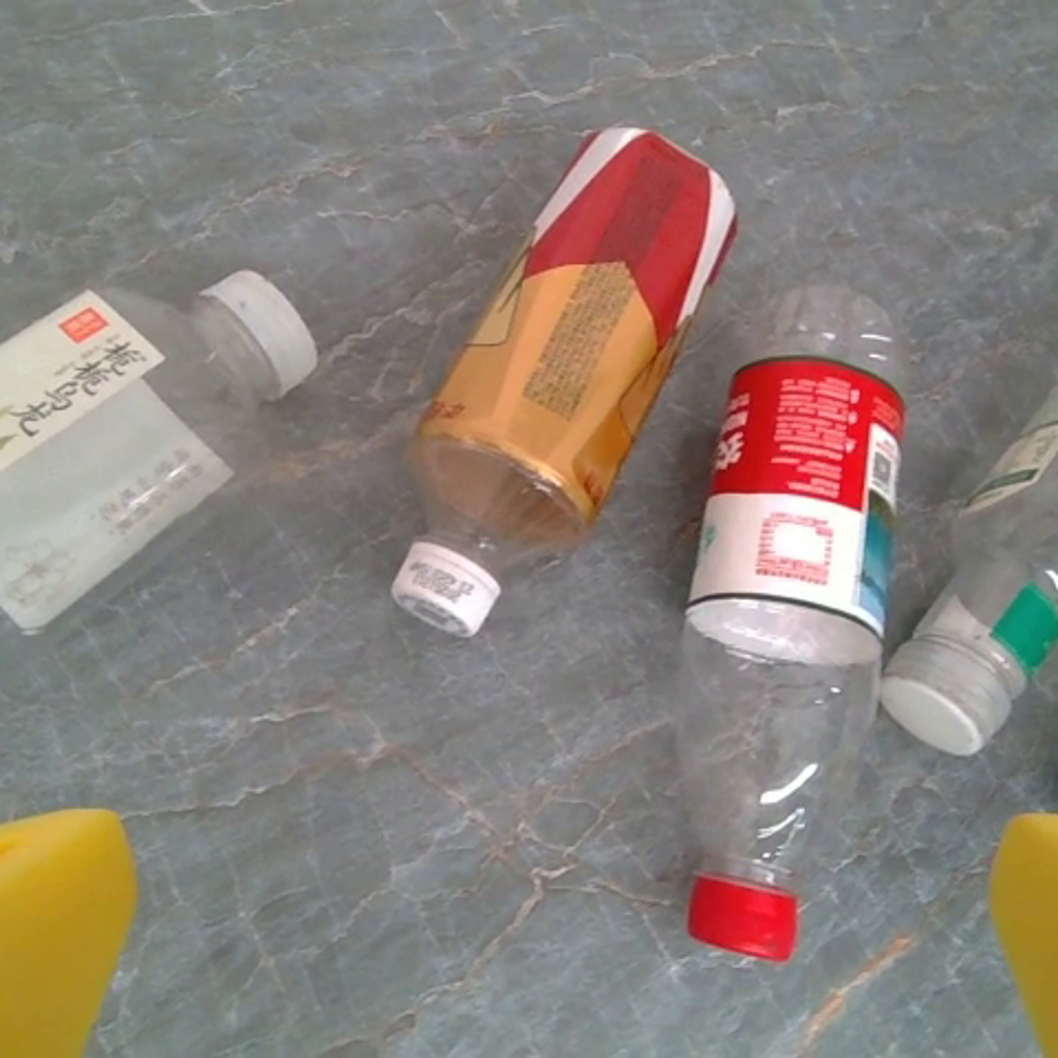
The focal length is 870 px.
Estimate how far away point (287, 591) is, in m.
0.288
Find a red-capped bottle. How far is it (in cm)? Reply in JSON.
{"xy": [792, 664], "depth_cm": 26.0}
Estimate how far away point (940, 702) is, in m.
0.288
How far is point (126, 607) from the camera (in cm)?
27.5
